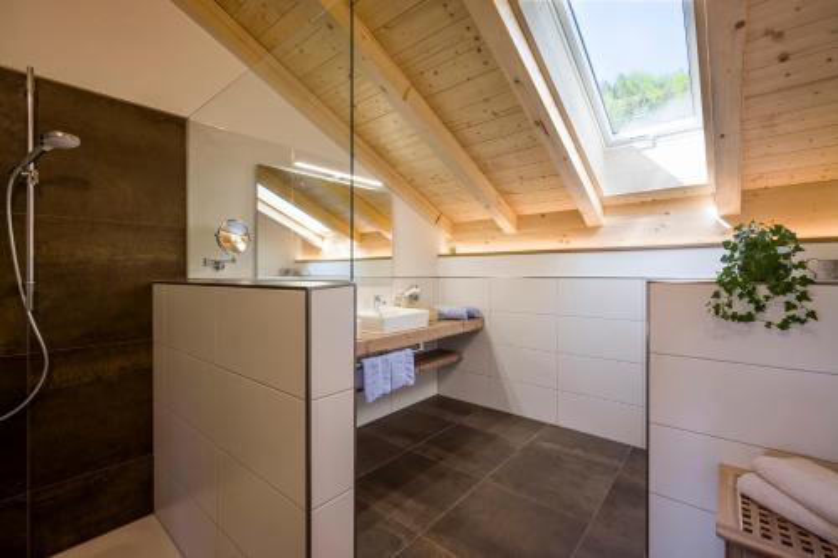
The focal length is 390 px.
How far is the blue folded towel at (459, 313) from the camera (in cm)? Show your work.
Edges: (436, 312), (481, 312)
True size ≈ 35.7 cm
Size in the image = 481 − 436 = 45 px
Distance = focal length × true size / size in the image = 390 × 35.7 / 45 = 309.4 cm
